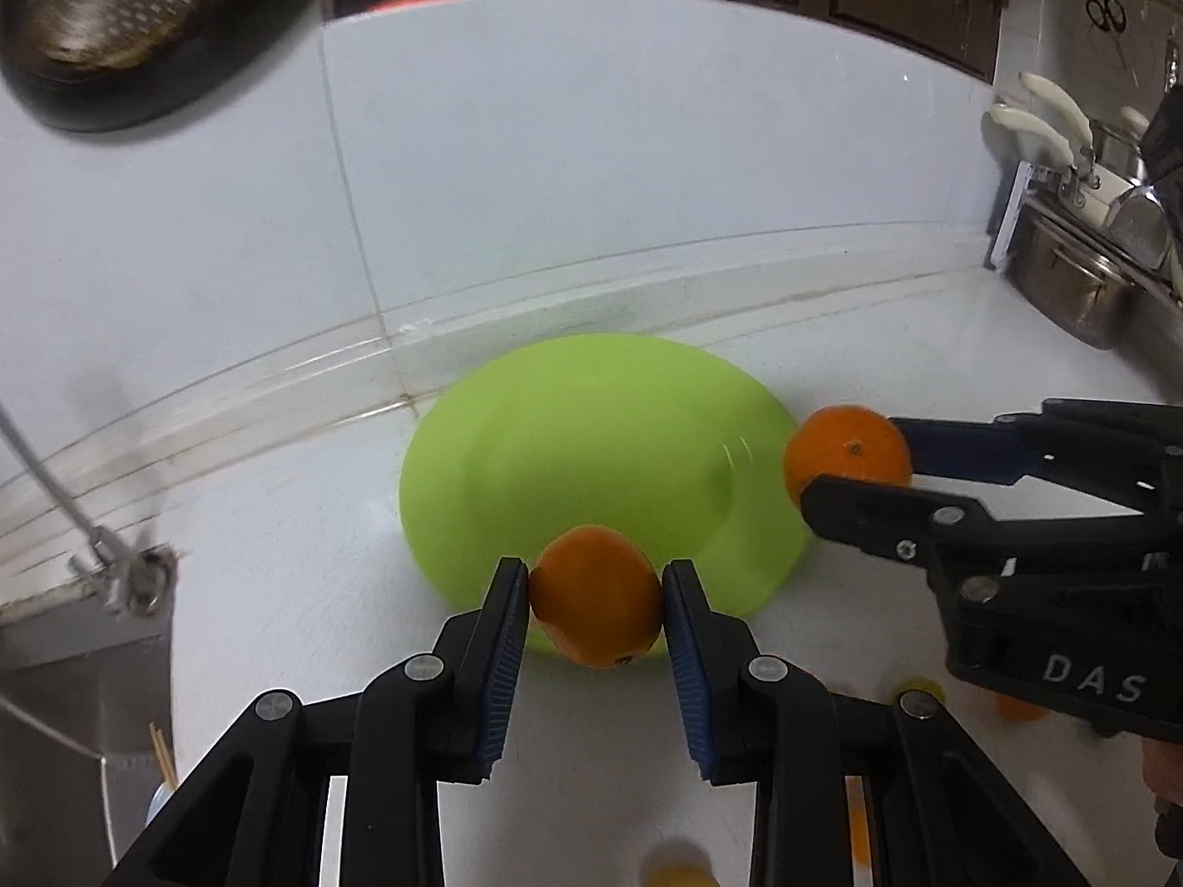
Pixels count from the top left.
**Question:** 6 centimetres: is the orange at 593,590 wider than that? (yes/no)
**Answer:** no

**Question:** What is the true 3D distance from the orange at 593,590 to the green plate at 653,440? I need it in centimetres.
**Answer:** 19.0 centimetres

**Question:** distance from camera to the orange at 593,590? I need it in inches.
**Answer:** 4.2 inches

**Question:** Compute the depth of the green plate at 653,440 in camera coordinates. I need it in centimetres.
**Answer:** 29.0 centimetres

